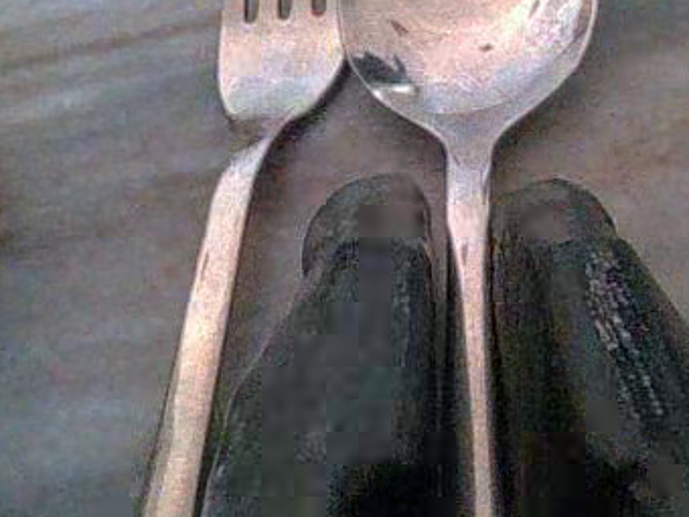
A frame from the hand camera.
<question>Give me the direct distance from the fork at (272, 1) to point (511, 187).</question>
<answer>approx 5.1 centimeters</answer>
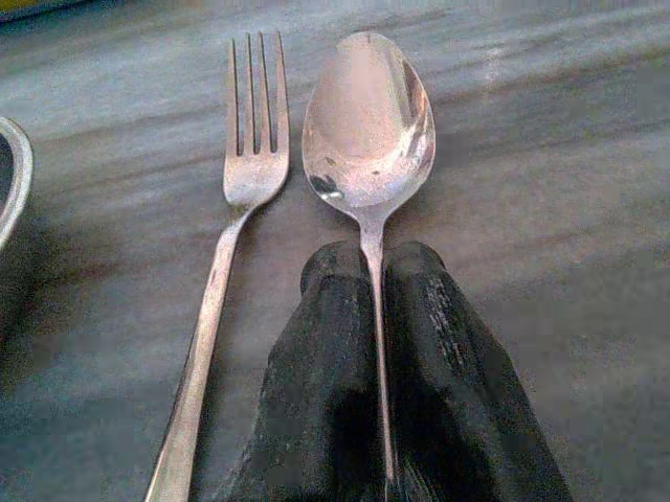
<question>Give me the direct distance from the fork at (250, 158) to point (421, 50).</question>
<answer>approx 8.2 centimeters</answer>
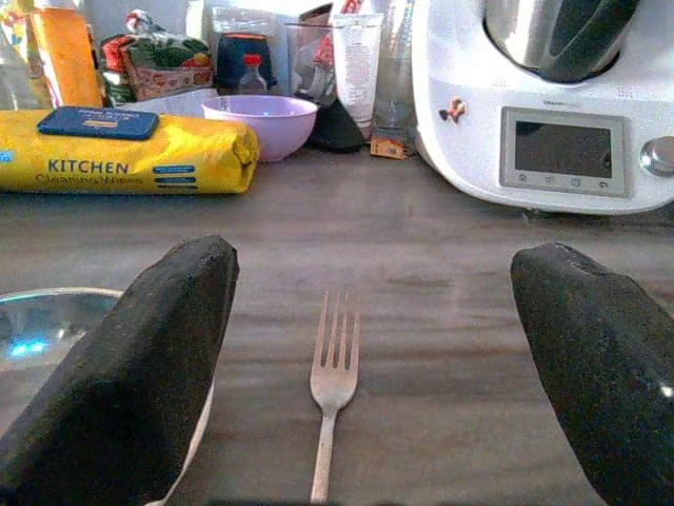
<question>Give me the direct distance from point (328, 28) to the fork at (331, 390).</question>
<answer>approx 49.7 centimeters</answer>
